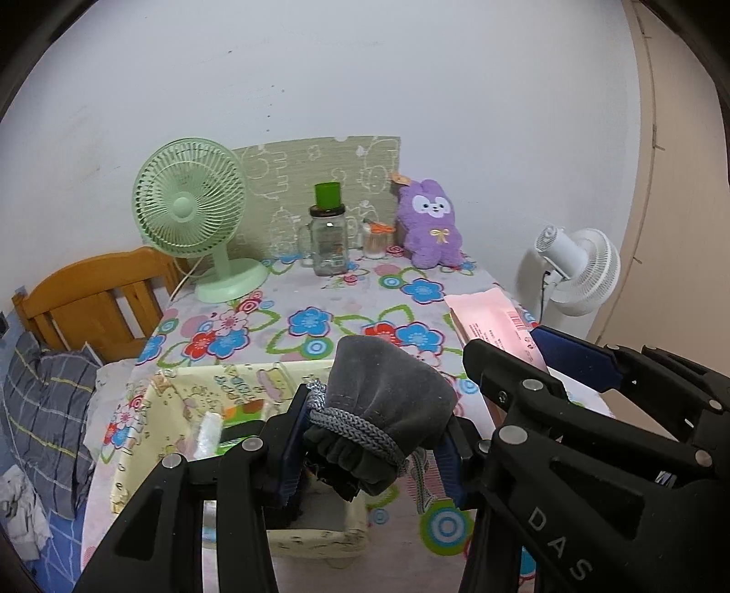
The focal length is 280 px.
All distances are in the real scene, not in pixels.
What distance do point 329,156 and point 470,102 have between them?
38.5 centimetres

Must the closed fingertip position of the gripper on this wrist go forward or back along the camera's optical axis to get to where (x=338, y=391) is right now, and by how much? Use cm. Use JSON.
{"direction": "back", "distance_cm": 3.5}

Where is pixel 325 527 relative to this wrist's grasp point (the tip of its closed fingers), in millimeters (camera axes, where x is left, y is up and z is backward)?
(35, -140, -56)

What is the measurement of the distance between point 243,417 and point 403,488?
16.4 centimetres

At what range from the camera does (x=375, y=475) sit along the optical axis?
0.258 feet

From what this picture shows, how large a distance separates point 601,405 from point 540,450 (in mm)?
382

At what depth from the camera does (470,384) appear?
33.4 cm

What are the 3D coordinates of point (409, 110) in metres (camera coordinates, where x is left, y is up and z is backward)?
(-0.095, 0.484, -0.516)

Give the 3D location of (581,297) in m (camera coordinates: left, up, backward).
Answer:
(-0.590, 0.061, -0.611)

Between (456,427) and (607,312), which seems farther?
(607,312)

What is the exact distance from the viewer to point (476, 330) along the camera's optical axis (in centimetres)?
12.9

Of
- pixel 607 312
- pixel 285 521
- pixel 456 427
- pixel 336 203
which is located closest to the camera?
pixel 456 427

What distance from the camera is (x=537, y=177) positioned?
0.656 meters

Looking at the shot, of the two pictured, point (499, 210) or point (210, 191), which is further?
point (499, 210)

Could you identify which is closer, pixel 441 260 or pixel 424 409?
pixel 424 409

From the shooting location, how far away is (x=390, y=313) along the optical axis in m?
0.463

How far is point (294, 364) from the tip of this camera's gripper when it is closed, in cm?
12.5

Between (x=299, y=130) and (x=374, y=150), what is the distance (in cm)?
17.9

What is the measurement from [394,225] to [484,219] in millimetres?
270

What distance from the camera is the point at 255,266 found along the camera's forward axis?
1.904 feet

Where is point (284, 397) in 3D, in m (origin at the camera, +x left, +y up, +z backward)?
(0.078, -0.073, -0.248)

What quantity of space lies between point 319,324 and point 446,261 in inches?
12.75

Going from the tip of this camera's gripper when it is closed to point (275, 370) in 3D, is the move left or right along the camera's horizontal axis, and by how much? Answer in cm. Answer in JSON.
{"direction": "left", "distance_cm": 8.1}

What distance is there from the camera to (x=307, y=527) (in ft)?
0.599

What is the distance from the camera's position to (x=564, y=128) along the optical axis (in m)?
0.557

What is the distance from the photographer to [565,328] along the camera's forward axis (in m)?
1.086

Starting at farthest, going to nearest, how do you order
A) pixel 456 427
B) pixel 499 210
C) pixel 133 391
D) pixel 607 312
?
pixel 607 312
pixel 499 210
pixel 133 391
pixel 456 427
